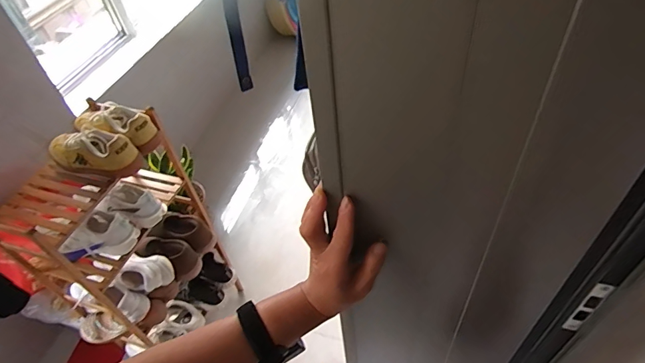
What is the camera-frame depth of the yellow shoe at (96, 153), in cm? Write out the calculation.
Edge pixels: (48, 146), (144, 159)
Actual size parallel to the image plane ≈ 22.1 cm
Size in pixels = √((144 − 48)² + (159 − 146)²) = 97 px
Focal length ≈ 410 px
Distance = focal length × actual size / size in pixels = 410 × 22.1 / 97 = 93.4 cm
